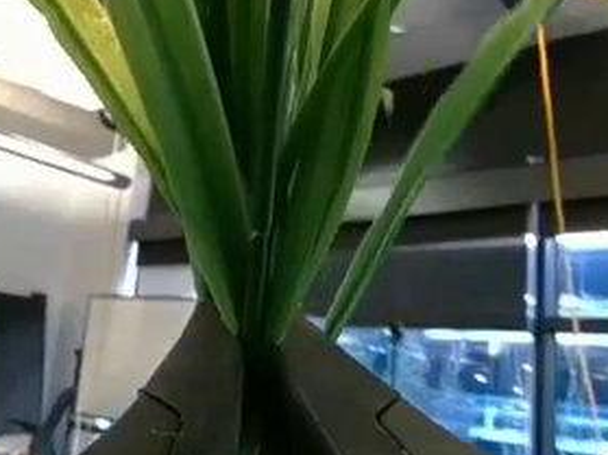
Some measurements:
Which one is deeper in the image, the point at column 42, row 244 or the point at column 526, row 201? point at column 42, row 244
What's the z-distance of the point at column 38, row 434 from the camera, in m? 4.30
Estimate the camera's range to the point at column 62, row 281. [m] 4.59
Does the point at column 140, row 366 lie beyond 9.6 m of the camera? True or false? false
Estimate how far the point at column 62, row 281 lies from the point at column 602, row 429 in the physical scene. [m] 3.22
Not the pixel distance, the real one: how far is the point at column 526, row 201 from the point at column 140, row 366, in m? 2.44
